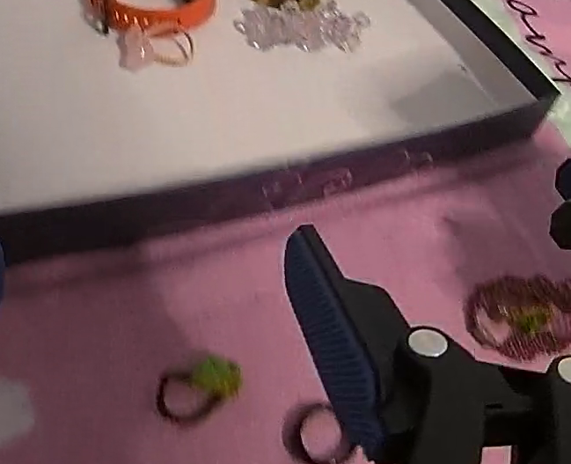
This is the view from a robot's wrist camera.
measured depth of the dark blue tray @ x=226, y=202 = 18.2 centimetres.
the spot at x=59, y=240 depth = 15.9 centimetres.
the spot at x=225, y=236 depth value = 19.5 centimetres.
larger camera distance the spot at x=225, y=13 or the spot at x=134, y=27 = The spot at x=225, y=13.
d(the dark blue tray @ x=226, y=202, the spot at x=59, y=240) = 5.7 centimetres.
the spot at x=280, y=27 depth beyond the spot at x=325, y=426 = 10.4 centimetres.
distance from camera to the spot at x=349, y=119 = 24.9 centimetres.
